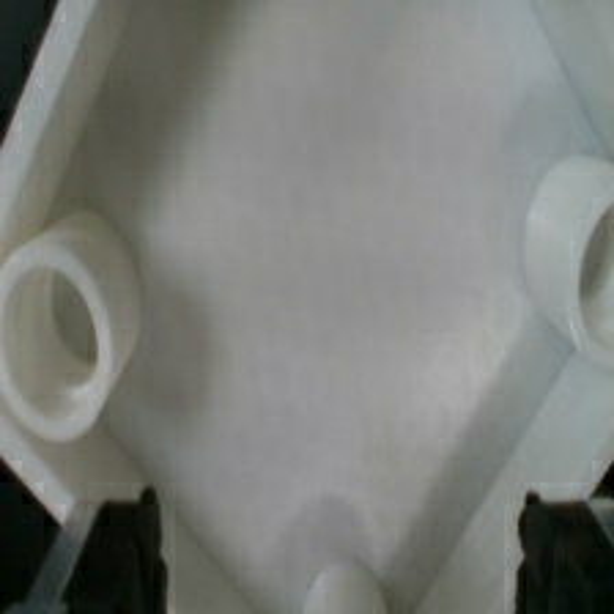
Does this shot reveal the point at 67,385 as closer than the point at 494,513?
Yes

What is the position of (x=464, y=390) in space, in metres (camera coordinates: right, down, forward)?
(0.055, 0.018, 0.157)

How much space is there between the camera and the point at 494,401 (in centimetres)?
15.8

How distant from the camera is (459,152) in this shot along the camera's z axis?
0.468 feet

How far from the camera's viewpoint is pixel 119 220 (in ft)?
0.46

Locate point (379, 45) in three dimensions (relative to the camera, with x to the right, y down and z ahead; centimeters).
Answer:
(2.1, -4.5, 13.5)

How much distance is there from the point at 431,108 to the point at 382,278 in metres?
0.04

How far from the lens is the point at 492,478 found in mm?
163

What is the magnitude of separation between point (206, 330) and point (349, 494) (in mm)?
62

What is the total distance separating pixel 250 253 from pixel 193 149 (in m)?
0.03

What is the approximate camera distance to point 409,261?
0.485 feet

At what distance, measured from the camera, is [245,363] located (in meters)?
0.15

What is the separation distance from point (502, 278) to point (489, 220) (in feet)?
0.04

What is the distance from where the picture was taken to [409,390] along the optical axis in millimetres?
156

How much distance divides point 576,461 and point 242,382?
0.11 metres

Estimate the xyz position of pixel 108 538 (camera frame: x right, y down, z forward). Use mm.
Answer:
(-34, 22, 73)

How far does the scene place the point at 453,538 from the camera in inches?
6.52

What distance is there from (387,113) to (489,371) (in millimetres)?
64

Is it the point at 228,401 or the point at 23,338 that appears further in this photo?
the point at 228,401

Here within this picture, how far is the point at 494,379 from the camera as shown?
0.16 meters

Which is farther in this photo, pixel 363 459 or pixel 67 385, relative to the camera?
pixel 363 459
